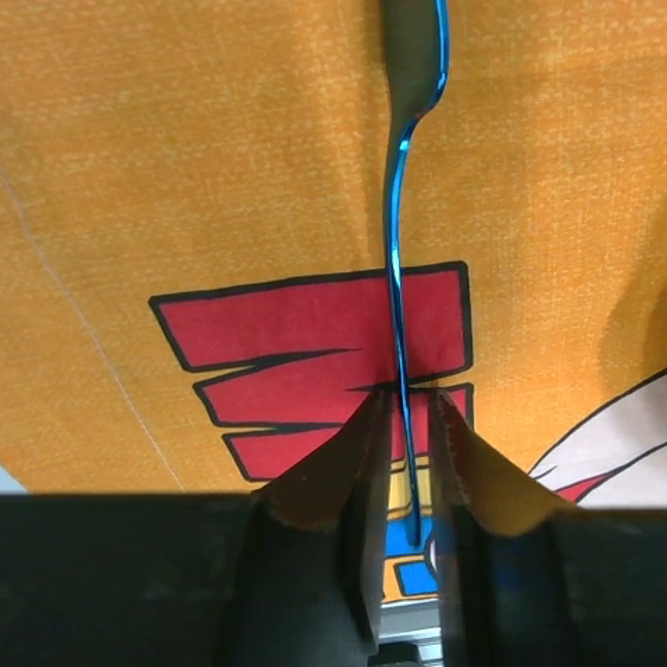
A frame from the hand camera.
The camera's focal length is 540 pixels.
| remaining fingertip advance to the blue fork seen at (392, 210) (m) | 0.012 |
